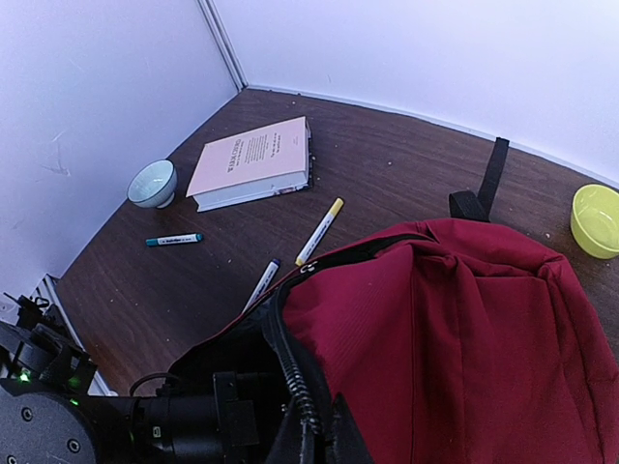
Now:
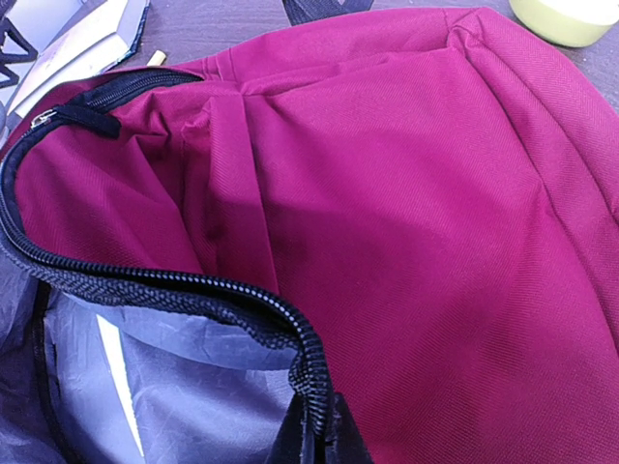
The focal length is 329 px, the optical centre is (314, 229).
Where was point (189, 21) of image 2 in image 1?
[355, 175]
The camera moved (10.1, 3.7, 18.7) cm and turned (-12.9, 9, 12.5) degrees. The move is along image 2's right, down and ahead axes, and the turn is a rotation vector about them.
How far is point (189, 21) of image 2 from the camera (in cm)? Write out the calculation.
Same point in image 1: (355, 175)
Lens distortion: too large to triangulate
Depth by eye ≈ 31.5 cm
